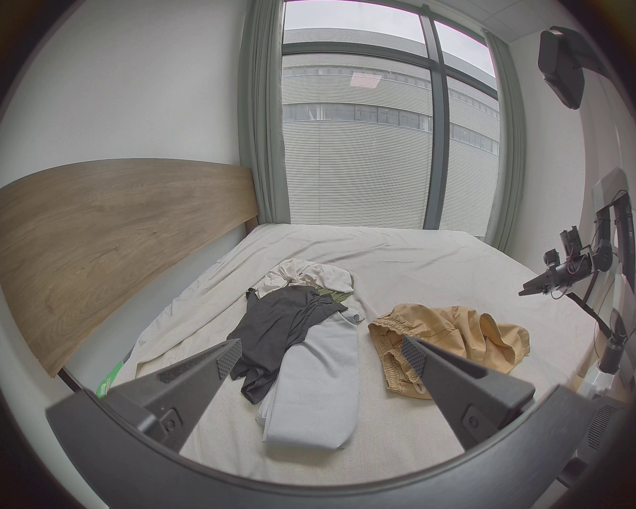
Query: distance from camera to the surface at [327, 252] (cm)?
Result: 87.8cm
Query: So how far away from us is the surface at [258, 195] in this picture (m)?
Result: 1.321m
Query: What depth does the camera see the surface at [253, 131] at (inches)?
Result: 43.4in
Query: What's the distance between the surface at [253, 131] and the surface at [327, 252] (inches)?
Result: 43.3in
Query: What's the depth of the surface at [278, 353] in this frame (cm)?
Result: 32.3cm
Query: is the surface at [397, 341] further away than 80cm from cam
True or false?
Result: false
